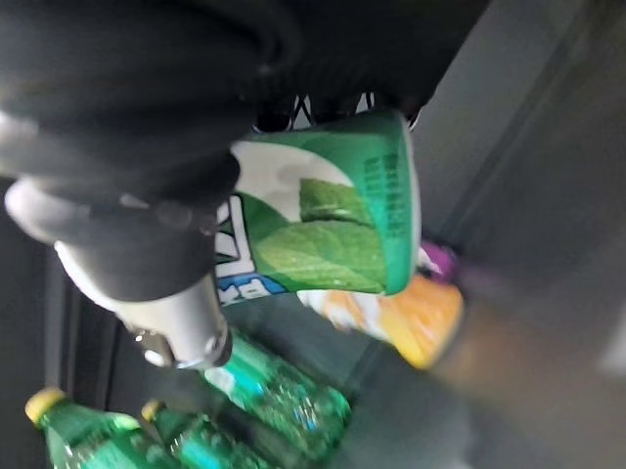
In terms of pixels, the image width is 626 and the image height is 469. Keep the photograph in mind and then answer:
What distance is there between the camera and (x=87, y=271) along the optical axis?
0.062 metres

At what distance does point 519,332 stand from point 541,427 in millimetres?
37

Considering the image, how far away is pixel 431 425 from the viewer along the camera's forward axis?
13.5 centimetres

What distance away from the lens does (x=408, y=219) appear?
0.081 metres

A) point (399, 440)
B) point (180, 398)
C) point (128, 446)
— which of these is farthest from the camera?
point (180, 398)

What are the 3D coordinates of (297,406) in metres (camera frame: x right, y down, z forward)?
(0.000, 0.155, 0.305)

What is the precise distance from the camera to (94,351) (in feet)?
1.490

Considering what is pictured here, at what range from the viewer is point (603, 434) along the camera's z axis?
6.3 cm

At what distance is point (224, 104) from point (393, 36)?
37mm

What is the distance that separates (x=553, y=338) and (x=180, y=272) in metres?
0.107

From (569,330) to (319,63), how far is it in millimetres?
99

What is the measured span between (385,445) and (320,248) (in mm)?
149

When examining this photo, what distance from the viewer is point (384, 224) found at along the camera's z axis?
8.2 cm

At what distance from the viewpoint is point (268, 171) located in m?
0.084

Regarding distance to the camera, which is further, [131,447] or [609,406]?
[131,447]

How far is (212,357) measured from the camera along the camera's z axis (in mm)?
93

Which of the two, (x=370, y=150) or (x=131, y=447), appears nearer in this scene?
(x=370, y=150)

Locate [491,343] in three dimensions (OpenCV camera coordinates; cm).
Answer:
(7.7, 3.7, 12.3)

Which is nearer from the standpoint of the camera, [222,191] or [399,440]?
[222,191]

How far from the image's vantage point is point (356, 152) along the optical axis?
0.080 m

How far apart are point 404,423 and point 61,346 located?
1.439 feet

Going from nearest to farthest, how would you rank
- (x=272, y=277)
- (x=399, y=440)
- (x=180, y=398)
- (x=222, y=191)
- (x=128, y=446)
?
(x=222, y=191)
(x=272, y=277)
(x=399, y=440)
(x=128, y=446)
(x=180, y=398)

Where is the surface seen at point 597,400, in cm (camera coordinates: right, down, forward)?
(6.7, 3.4, 6.8)
